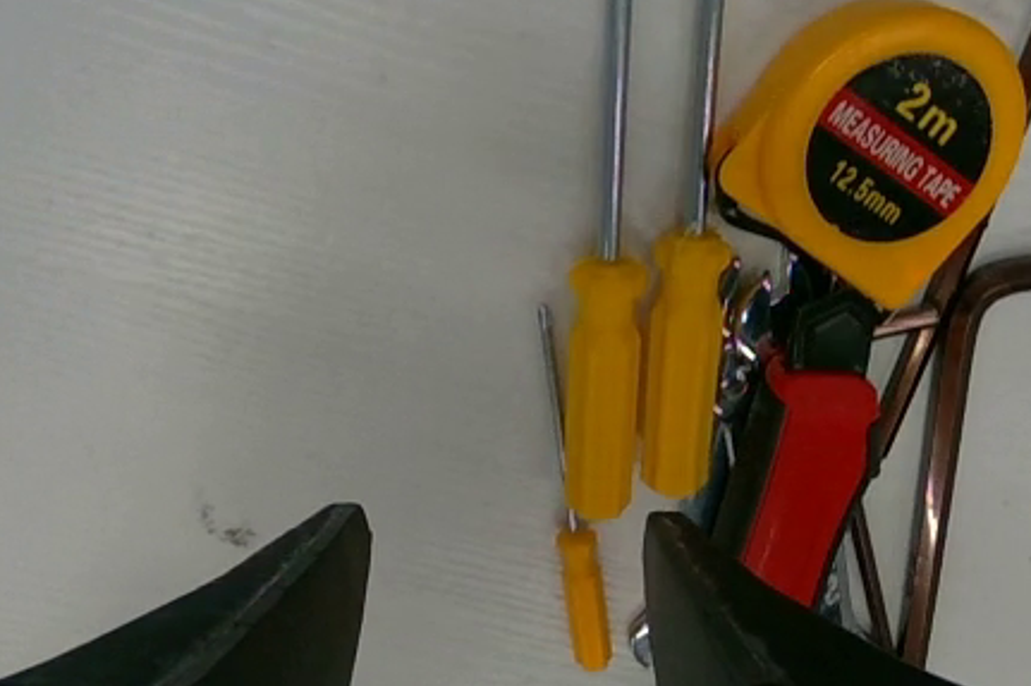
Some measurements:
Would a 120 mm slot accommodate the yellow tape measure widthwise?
Yes
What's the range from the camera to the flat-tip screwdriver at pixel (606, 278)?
212 mm
